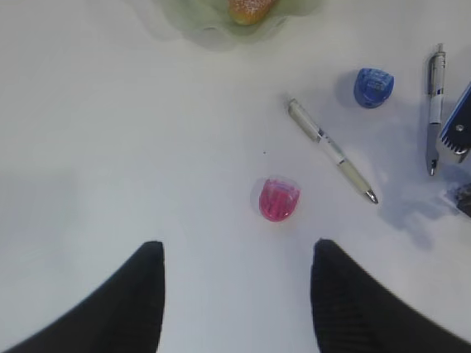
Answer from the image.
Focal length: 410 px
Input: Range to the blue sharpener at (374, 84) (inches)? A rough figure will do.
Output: About 17 inches.
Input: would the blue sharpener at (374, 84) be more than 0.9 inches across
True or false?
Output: True.
